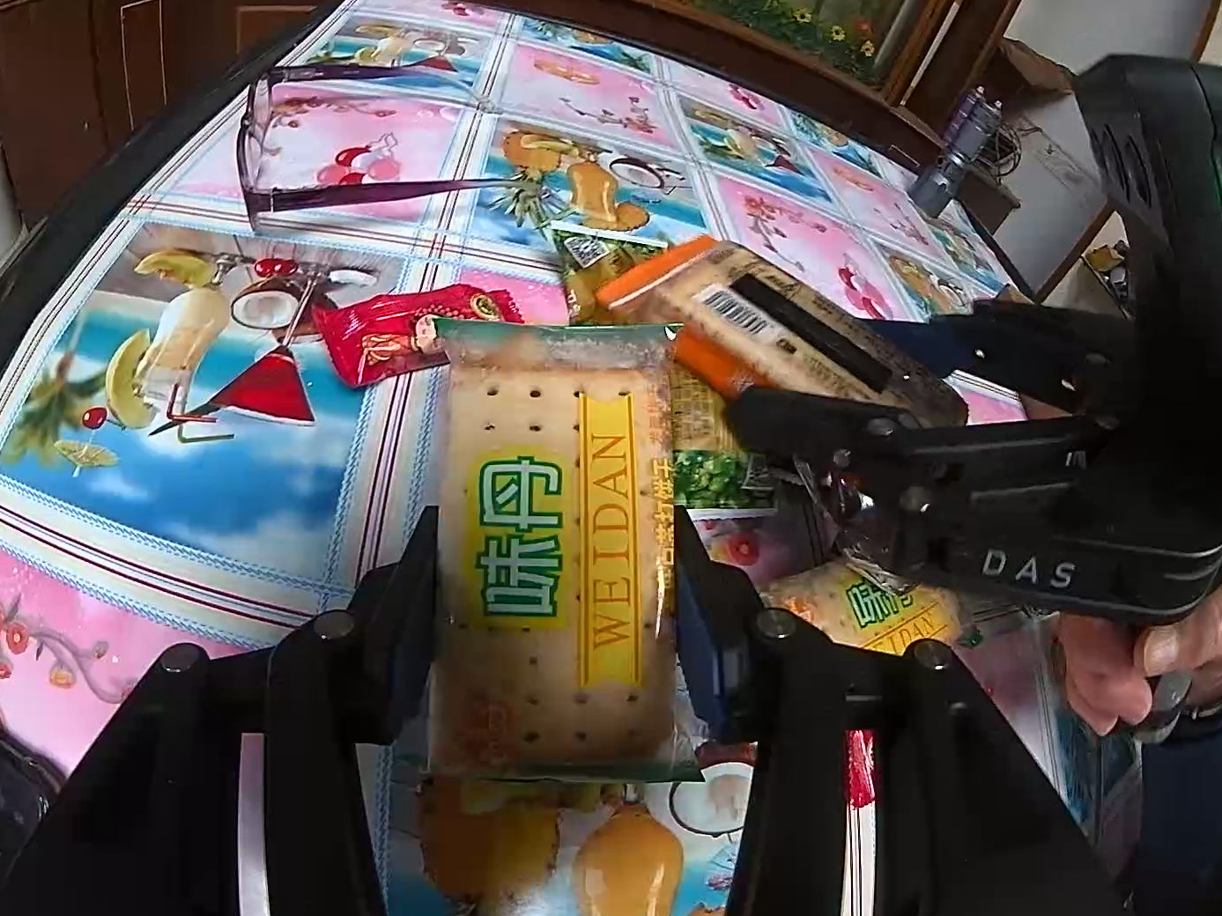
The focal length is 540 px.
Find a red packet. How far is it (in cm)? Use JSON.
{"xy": [383, 336], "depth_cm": 15.7}
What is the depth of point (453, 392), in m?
0.117
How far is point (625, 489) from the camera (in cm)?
10.6
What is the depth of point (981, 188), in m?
1.179
